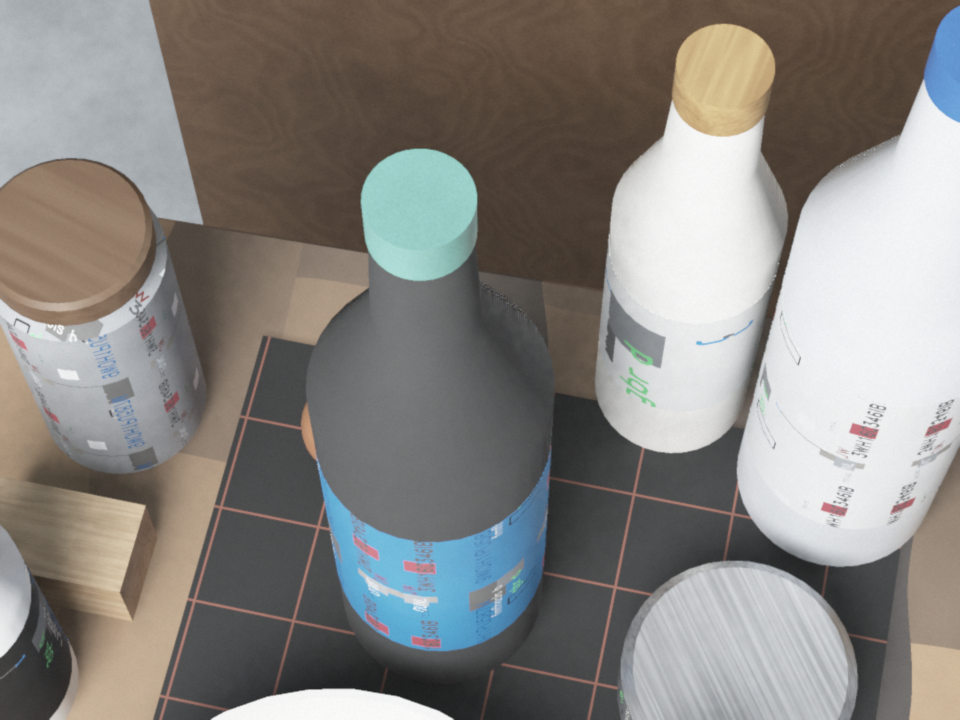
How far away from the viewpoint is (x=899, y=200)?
2.137 ft

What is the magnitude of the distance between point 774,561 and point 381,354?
27.3 cm

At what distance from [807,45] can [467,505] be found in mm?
676

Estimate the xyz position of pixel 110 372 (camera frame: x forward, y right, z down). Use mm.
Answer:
(784, -130, 4)

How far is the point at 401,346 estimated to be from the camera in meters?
0.62

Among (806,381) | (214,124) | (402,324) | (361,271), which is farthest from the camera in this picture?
(214,124)

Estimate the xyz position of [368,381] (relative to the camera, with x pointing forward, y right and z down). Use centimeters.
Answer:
(64.2, -3.2, 0.6)

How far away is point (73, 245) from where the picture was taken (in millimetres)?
750

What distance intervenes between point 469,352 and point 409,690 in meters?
0.24

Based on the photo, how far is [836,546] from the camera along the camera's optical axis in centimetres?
83.3

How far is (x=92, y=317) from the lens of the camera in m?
0.75

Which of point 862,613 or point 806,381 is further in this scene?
point 862,613

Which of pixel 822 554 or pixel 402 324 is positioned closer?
pixel 402 324

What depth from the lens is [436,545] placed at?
0.70m

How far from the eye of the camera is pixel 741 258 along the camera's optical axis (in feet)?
2.43

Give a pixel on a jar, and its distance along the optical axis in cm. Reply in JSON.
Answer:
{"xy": [97, 316], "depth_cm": 75.1}

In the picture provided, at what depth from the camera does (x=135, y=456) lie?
851mm

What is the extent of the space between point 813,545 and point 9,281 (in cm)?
31.2
